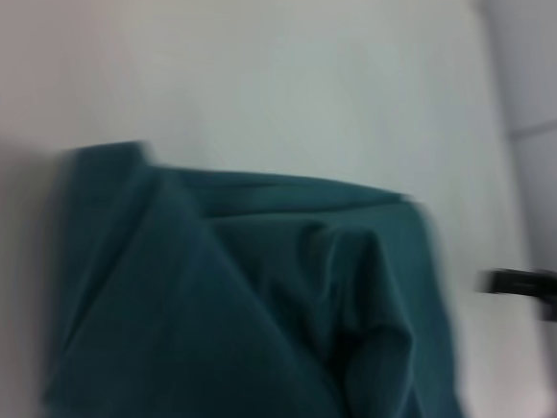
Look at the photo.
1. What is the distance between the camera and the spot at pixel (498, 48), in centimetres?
roughly 89.8 centimetres
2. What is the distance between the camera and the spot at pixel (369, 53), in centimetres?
roughly 55.4 centimetres
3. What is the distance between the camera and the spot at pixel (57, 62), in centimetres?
roughly 27.5 centimetres
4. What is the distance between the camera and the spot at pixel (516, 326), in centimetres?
roughly 72.9 centimetres
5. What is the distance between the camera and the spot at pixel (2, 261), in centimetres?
roughly 23.3 centimetres
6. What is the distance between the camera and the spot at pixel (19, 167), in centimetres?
roughly 24.8 centimetres
